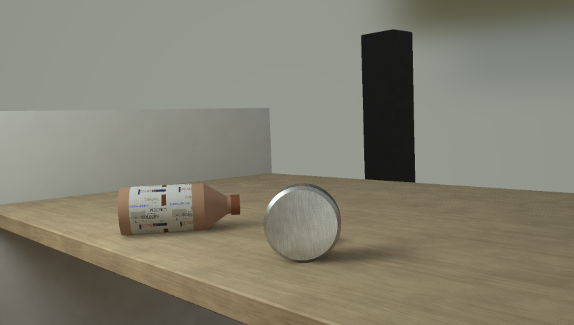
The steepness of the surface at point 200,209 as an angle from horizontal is 88 deg.
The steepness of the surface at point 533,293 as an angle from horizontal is 0 deg.
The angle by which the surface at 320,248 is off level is 90 deg.
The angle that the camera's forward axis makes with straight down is 86 deg.
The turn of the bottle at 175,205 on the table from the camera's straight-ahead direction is 81 deg.
